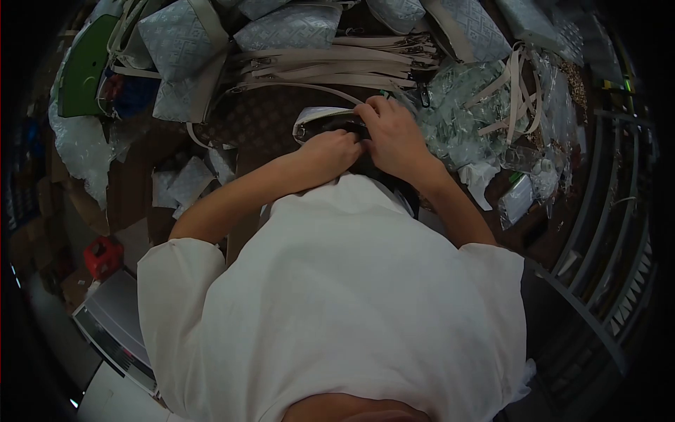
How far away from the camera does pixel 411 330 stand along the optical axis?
0.453 ft

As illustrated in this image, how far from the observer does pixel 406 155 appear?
24.9 centimetres

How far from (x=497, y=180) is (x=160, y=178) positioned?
52.21 inches

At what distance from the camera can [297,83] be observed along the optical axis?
0.416 metres

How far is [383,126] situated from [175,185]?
3.076ft

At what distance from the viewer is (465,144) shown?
0.428 m

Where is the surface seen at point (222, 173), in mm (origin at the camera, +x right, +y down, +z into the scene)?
(-531, -179, 892)

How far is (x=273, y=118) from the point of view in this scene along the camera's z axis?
448 mm

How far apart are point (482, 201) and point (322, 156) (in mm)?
497

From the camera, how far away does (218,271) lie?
19.9cm

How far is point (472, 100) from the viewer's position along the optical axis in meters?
0.389

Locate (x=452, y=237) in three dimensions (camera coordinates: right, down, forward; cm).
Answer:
(16.3, 3.6, 27.2)

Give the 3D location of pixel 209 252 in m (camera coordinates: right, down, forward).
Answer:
(-0.147, 0.047, 0.215)

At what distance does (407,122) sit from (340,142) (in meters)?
0.095

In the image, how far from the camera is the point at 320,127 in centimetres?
31.9

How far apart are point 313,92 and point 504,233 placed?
699 millimetres

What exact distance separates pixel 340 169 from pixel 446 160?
344mm

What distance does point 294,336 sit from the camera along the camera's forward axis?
13.3 centimetres
